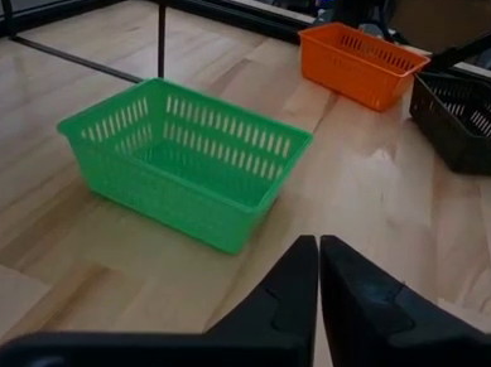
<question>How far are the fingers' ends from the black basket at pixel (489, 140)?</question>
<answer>37.4 cm.</answer>
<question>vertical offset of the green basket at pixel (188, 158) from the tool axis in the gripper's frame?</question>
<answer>4.6 cm down.</answer>
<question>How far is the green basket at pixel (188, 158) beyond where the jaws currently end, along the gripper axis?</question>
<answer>26.3 cm.</answer>
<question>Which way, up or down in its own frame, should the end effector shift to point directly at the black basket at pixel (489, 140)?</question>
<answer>Down.</answer>
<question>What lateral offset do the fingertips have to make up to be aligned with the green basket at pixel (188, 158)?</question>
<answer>9.9 cm left.</answer>
